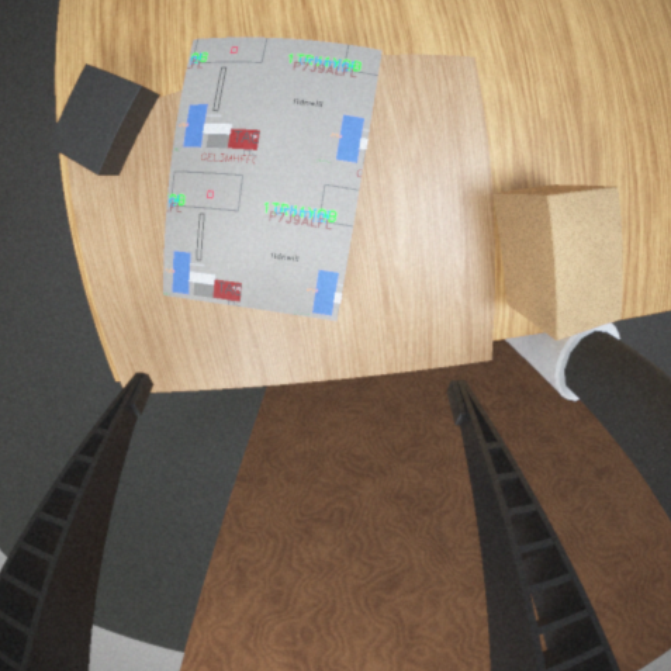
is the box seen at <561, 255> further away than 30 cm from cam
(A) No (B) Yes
(A) No

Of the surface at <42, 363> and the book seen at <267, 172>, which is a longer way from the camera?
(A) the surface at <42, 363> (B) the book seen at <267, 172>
(A) the surface at <42, 363>

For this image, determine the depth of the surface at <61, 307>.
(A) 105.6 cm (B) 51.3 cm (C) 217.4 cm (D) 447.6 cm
(A) 105.6 cm

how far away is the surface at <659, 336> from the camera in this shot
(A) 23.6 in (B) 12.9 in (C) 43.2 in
(C) 43.2 in

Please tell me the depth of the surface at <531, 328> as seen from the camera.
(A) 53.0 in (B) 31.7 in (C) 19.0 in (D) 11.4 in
(D) 11.4 in

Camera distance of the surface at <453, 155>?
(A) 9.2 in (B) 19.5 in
(A) 9.2 in

